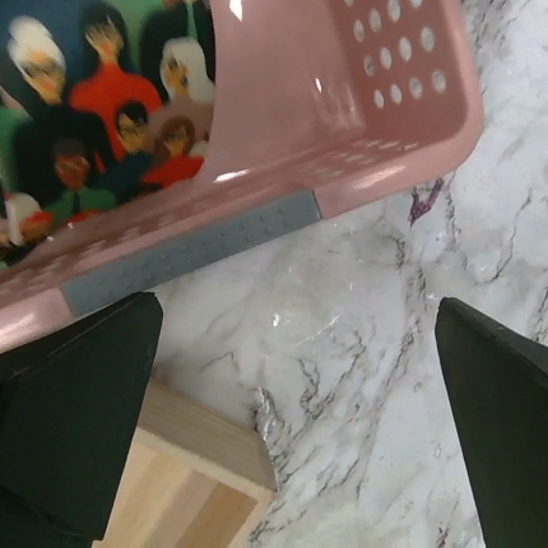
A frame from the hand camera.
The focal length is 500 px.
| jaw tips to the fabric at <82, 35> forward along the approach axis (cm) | 4 |
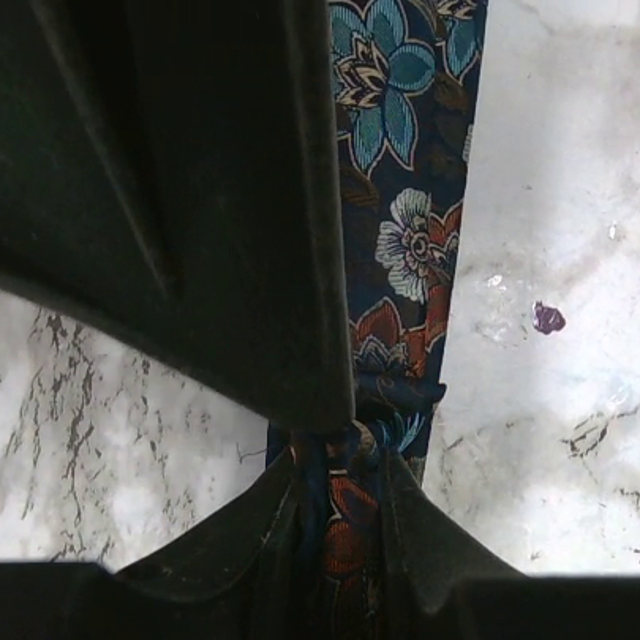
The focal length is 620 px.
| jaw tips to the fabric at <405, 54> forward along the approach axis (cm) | 7 |
